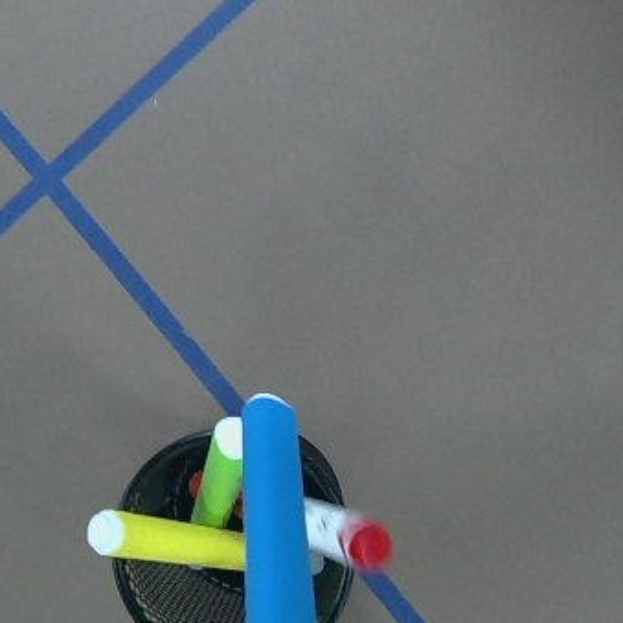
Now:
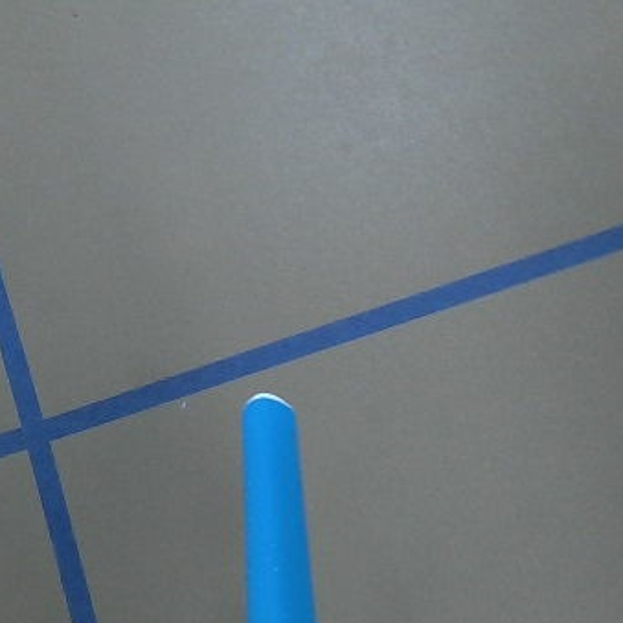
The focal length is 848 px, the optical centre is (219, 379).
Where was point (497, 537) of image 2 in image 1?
[444, 94]
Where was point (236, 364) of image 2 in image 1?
[183, 50]
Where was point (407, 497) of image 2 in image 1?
[362, 95]
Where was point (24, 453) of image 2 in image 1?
[45, 198]
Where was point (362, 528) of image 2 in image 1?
[337, 134]
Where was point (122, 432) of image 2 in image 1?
[115, 146]
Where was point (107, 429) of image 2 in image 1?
[102, 148]
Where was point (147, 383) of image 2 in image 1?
[119, 97]
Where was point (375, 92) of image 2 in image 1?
out of view
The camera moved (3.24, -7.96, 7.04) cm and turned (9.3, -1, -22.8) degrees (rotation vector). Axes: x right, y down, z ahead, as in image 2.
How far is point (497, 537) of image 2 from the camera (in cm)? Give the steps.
Same point in image 1: (444, 94)
Lens distortion: small
With the camera's turn undone = (444, 94) rotated by (-9.3, 1, 22.8) degrees = (517, 344)
Shift in y = 344 - 537 = -193 px
Pixels from centre = 344 - 379 = -35 px
Depth = (focal length · move down - pixels from centre · move ahead) / shift = (848 · (-7.96) - (-35) · 7.04) / (-193) = (-6750.08 - (-246.4)) / (-193) = -6503.68 / (-193) = 33.7 cm
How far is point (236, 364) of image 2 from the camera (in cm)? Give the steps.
Same point in image 1: (183, 50)
Lens distortion: small
With the camera's turn undone = (183, 50) rotated by (-9.3, 1, 22.8) degrees = (297, 211)
Shift in y = 211 - 364 = -153 px
Pixels from centre = 211 - 379 = -168 px
Depth = (focal length · move down - pixels from centre · move ahead) / shift = (848 · (-7.96) - (-168) · 7.04) / (-153) = (-6750.08 - (-1182.72)) / (-153) = -5567.36 / (-153) = 36.4 cm
